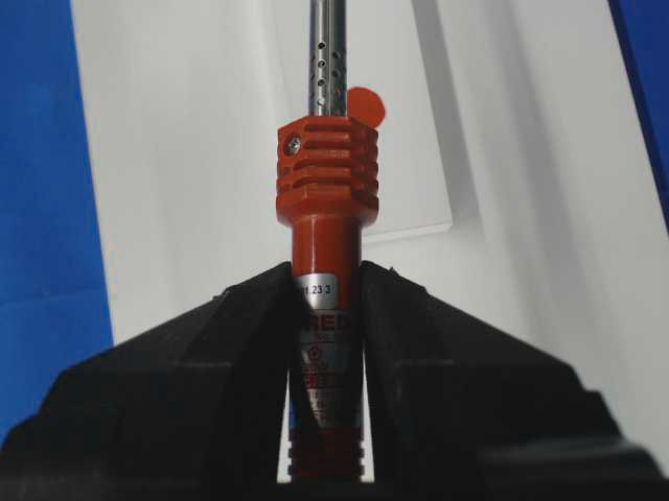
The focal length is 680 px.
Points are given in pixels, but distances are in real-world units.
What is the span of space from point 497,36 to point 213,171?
12.9 centimetres

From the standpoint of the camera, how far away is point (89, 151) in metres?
0.289

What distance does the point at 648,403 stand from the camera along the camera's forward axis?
25.1 cm

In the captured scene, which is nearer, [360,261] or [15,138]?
[360,261]

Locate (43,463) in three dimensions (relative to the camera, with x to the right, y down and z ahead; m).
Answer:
(-0.028, 0.020, 0.067)

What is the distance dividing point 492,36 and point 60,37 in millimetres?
188

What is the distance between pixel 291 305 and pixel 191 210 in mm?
141

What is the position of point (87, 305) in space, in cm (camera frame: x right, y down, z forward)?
(-10.0, 1.8, 27.9)

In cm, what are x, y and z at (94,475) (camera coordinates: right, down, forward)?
(-2.3, 2.1, 6.5)

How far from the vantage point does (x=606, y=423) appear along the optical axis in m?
0.073

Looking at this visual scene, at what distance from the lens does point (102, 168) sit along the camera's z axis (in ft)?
0.934

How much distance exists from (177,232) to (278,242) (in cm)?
4.2

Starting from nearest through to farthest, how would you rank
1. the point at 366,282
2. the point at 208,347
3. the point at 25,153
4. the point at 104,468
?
the point at 104,468 → the point at 208,347 → the point at 366,282 → the point at 25,153

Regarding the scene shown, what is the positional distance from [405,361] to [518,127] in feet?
0.683

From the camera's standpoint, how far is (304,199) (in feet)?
0.497

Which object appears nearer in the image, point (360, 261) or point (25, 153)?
point (360, 261)

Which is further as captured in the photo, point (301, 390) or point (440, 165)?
point (440, 165)

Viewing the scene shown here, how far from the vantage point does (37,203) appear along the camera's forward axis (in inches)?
11.32

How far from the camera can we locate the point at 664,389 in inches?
9.90

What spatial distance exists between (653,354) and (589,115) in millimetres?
96

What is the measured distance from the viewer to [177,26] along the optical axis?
0.294 metres

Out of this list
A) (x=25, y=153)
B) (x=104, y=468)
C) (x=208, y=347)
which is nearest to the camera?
(x=104, y=468)

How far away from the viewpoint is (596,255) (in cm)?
26.1
